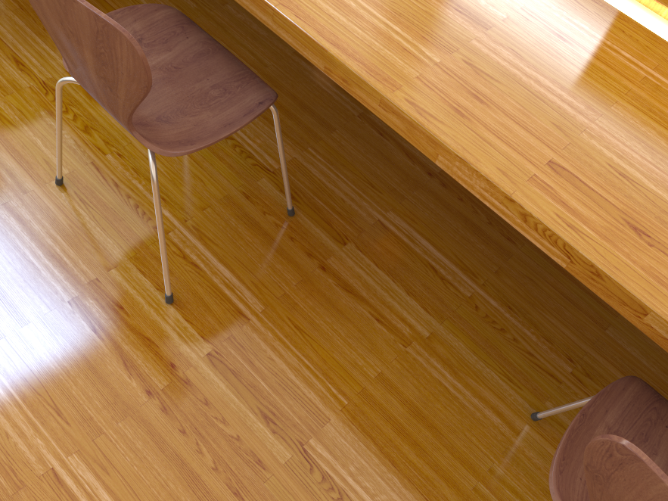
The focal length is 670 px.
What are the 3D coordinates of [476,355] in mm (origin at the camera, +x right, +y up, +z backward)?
(315, -231, -1484)

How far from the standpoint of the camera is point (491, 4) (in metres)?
1.18

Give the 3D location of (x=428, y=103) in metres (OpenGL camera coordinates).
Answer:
(0.14, 0.23, -1.02)

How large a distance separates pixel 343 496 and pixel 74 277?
726 mm

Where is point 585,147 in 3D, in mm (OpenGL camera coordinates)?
(383, 156, -1019)

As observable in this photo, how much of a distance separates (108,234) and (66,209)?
0.12m

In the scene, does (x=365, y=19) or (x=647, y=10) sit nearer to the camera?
(x=365, y=19)

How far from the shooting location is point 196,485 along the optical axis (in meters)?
1.26

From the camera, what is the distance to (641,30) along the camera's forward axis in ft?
3.94

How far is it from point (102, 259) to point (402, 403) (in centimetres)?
72

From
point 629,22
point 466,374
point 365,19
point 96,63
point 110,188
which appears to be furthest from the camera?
point 110,188

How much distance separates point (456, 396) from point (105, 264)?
81cm

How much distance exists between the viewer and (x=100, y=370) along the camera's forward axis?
4.41 ft

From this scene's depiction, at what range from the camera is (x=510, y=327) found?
5.04ft

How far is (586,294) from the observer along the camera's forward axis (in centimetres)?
162

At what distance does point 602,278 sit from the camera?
2.98 feet

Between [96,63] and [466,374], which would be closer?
[96,63]

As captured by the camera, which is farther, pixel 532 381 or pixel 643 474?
pixel 532 381

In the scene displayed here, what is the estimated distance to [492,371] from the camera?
4.82 feet

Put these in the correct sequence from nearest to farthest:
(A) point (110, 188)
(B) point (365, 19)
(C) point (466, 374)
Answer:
(B) point (365, 19)
(C) point (466, 374)
(A) point (110, 188)

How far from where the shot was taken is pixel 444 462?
4.42 ft

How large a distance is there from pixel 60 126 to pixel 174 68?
0.28m

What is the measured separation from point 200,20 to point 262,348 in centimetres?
104
